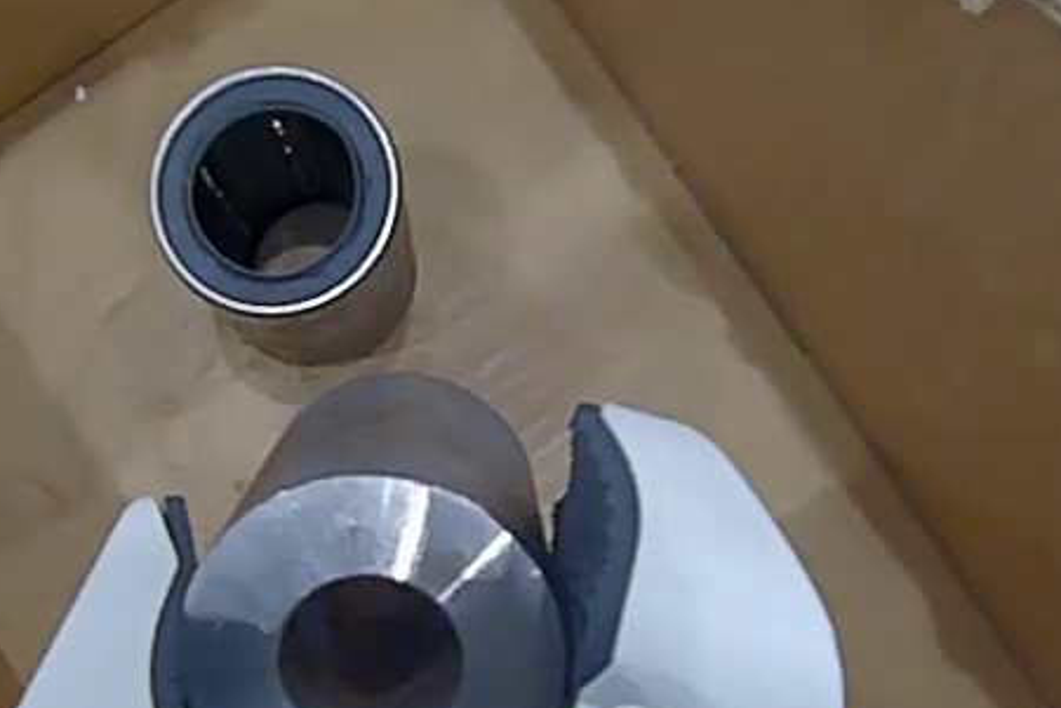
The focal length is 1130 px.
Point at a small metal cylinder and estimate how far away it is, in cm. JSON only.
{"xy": [278, 215], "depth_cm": 28.5}
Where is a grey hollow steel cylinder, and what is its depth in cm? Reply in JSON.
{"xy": [372, 636], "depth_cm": 10.2}
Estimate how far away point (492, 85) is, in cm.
29.0
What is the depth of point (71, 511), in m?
0.292
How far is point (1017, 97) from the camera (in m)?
0.153
